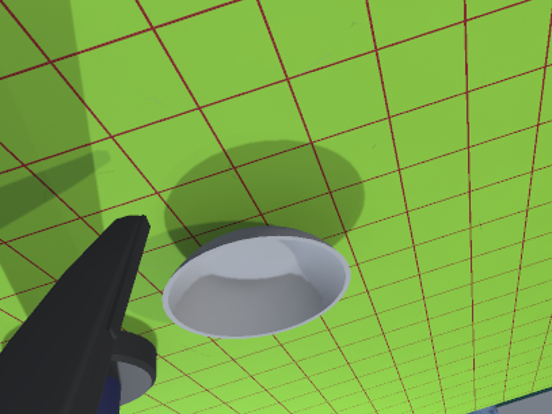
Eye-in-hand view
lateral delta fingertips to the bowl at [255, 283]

5.8 centimetres to the left

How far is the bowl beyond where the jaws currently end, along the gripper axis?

Around 8.5 centimetres

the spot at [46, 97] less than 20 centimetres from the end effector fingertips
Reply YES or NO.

YES

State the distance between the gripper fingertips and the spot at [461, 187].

Around 18.7 centimetres

